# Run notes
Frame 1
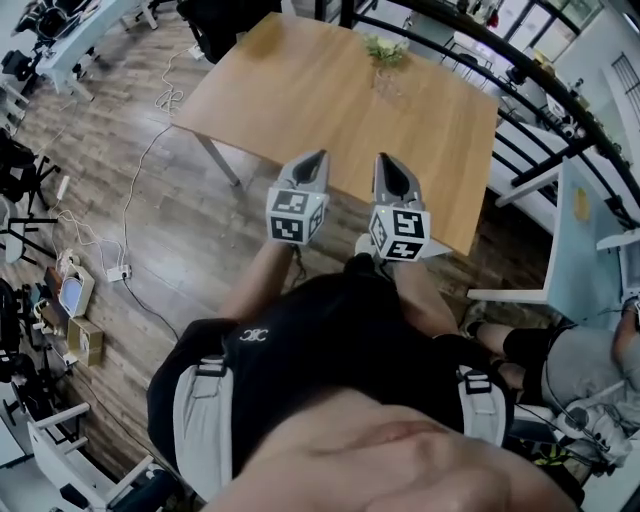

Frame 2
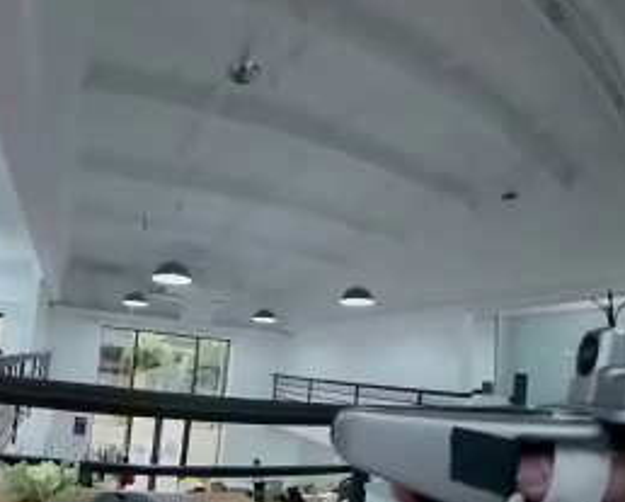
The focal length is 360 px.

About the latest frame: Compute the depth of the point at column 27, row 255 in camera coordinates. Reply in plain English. The camera's distance to the point at column 27, row 255 comes out to 4.27 m.
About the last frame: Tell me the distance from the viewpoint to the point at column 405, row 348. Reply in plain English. The distance between the lens and the point at column 405, row 348 is 7.06 m.
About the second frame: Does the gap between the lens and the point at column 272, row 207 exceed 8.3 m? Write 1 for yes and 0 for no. 0
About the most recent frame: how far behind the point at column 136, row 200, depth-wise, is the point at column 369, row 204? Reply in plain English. How much farther the point at column 369, row 204 is than the point at column 136, row 200 from the camera: 0.92 m.
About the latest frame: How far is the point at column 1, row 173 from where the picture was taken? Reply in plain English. The estimated depth of the point at column 1, row 173 from the camera is 3.91 m.
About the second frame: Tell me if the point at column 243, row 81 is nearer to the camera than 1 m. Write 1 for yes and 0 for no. 0
